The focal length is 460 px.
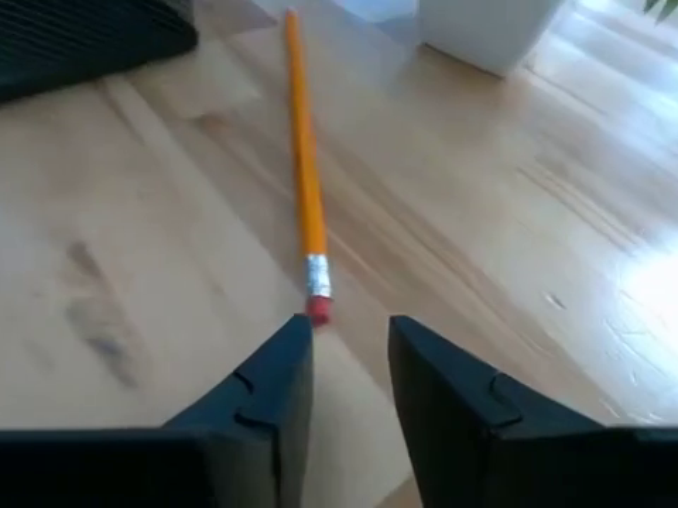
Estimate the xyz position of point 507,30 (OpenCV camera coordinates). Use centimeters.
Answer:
(7.5, -10.0, 20.7)

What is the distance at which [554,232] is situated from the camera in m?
0.167

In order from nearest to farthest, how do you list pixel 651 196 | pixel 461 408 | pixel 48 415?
pixel 461 408, pixel 48 415, pixel 651 196

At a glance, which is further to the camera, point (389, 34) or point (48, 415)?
point (389, 34)

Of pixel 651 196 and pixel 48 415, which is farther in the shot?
pixel 651 196

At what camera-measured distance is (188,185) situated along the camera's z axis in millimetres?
155

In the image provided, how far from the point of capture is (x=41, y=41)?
0.178 m

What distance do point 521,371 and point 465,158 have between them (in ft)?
0.298

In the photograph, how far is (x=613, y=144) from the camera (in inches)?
8.15

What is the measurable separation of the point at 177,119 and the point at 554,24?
0.233 m

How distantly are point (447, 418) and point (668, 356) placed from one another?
10.7cm

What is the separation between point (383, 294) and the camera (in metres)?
0.139

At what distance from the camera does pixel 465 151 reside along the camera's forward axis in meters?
0.189

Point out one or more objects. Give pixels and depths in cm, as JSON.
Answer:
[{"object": "pencil", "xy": [304, 167], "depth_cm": 16.3}]

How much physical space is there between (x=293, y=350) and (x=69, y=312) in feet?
0.243

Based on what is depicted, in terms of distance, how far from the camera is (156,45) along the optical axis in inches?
7.55

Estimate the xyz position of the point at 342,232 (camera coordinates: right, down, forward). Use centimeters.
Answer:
(0.1, -0.7, 15.2)

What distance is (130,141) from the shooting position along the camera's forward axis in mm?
165
